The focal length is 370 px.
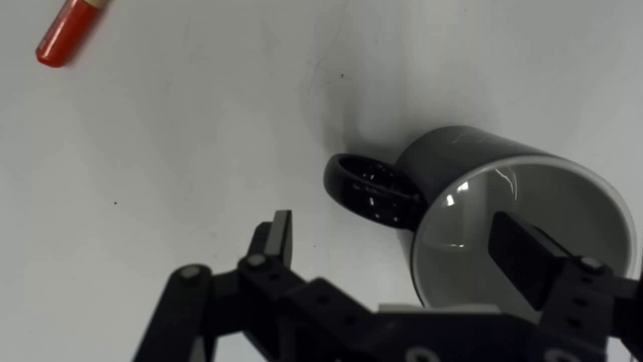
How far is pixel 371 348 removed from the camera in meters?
0.074

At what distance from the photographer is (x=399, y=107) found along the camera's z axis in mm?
226

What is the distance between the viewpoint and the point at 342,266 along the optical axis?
25.6 cm

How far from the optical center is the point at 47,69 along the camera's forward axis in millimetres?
237

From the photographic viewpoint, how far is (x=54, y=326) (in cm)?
28.9

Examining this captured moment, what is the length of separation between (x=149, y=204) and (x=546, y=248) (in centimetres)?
23.5

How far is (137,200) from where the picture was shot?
255 millimetres

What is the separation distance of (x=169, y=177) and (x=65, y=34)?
10.2 centimetres

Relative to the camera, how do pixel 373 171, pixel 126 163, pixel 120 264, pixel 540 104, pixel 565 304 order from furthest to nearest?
1. pixel 120 264
2. pixel 126 163
3. pixel 540 104
4. pixel 373 171
5. pixel 565 304

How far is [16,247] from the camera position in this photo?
10.74 inches

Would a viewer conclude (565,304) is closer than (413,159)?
Yes

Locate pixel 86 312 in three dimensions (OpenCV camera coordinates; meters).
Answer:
(-0.181, 0.100, 0.283)

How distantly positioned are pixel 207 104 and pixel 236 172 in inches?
1.85

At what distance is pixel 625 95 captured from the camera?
214 millimetres

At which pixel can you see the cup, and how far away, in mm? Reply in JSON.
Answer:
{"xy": [452, 151], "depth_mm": 174}

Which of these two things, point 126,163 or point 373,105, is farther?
point 126,163

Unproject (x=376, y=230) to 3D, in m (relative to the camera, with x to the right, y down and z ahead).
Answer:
(0.036, 0.032, 0.247)

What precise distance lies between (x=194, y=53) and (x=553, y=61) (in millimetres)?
213
